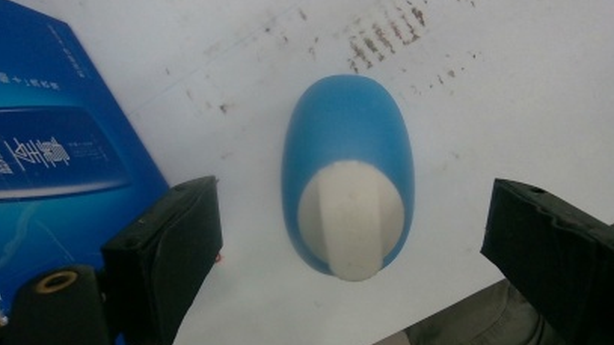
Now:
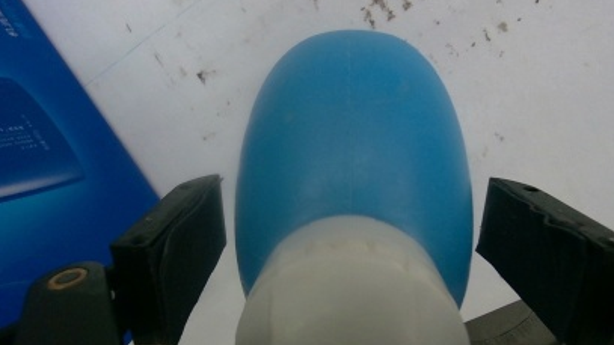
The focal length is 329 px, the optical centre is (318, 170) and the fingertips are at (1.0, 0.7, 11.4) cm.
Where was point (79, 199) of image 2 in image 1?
[128, 200]
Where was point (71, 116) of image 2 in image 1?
[120, 138]
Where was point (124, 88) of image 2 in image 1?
[159, 117]
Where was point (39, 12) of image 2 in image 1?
[98, 59]
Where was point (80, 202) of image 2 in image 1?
[129, 203]
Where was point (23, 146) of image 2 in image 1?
[92, 157]
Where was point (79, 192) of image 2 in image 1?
[127, 195]
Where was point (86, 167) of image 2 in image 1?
[132, 177]
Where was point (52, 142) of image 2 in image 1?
[110, 156]
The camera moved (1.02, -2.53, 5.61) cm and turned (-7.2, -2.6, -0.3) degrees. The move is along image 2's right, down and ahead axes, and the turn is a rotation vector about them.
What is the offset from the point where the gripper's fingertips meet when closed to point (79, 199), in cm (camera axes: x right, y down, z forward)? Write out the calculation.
Match in image 1: (128, 200)
Lens distortion: small
Without the rotation = (128, 200) rotated by (7.2, 2.6, 0.3) degrees = (148, 157)
Parallax in x = 148 − 79 = 69 px
Pixels from centre = 148 − 318 = -170 px
Depth = (focal length × move right − pixels from centre × move ahead) / parallax = (329 × 1.02 − (-170) × 5.61) / 69 = (335.58 − (-953.7)) / 69 = 1289.28 / 69 = 18.7 cm
Right of the camera ≈ -13.8 cm
Down from the camera ≈ 1.7 cm
Offset = (right, down, depth) − fingertips = (-13.8, 1.7, 18.7) − (1.0, 0.7, 11.4) = (-14.8, 1.0, 7.3) cm
Is that point where the fingertips would close? no
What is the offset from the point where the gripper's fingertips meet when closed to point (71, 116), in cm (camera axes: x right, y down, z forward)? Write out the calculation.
Match in image 1: (120, 138)
Lens distortion: small
Without the rotation = (120, 138) rotated by (7.2, 2.6, 0.3) degrees = (136, 96)
Parallax in x = 136 − 71 = 65 px
Pixels from centre = 136 − 318 = -182 px
Depth = (focal length × move right − pixels from centre × move ahead) / parallax = (329 × 1.02 − (-182) × 5.61) / 65 = (335.58 − (-1021.02)) / 65 = 1356.6 / 65 = 20.9 cm
Right of the camera ≈ -15.9 cm
Down from the camera ≈ -3.5 cm
Offset = (right, down, depth) − fingertips = (-15.9, -3.5, 20.9) − (1.0, 0.7, 11.4) = (-16.9, -4.2, 9.5) cm
Is that point where the fingertips would close? no
